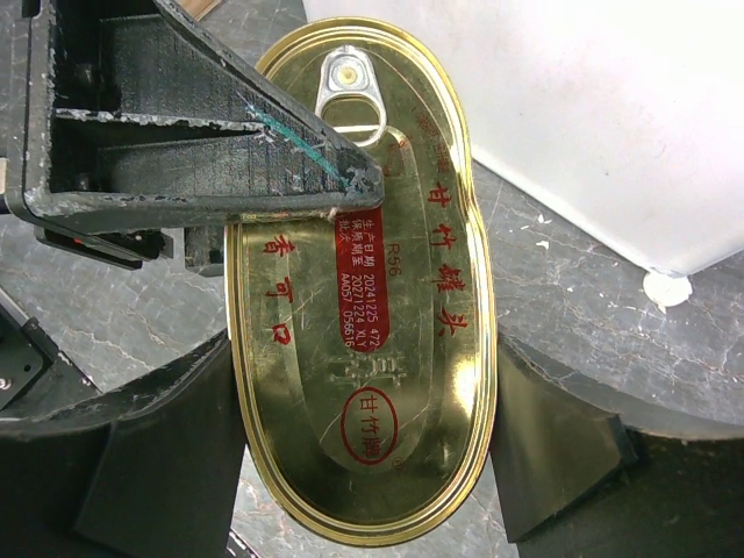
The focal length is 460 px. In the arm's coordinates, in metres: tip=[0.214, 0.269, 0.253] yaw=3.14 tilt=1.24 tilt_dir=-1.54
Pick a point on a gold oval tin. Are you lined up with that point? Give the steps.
Gold oval tin: at (363, 316)
Going straight down, the gripper lands at: (366, 331)
Gap right in the image: about 0.002 m
Gap up in the image: about -0.002 m
Image right, in the arm's axes = (cos(yaw), sin(yaw)) = (cos(3.14), sin(3.14)) = (-1.000, 0.002)
Image up, in the arm's axes = (-sin(yaw), cos(yaw)) = (-0.002, -1.000)
Move = gap right * image right + gap up * image up = 0.002 * (-1.000, 0.002) + (-0.002) * (-0.002, -1.000) = (-0.002, 0.002) m
New position = tip + move = (0.214, 0.269) + (-0.002, 0.002) = (0.212, 0.271) m
Length of the move = sqrt((-0.002)^2 + 0.002^2) = 0.003 m
Lined up (within 0.02 m)? 0.003 < 0.02, so yes
